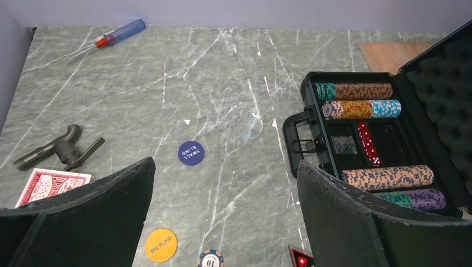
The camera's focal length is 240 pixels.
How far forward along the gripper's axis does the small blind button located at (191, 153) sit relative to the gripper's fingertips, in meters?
0.174 m

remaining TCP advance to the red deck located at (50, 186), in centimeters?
9.1 cm

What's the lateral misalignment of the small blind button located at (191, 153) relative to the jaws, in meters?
0.077 m to the left

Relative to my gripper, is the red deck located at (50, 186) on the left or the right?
left

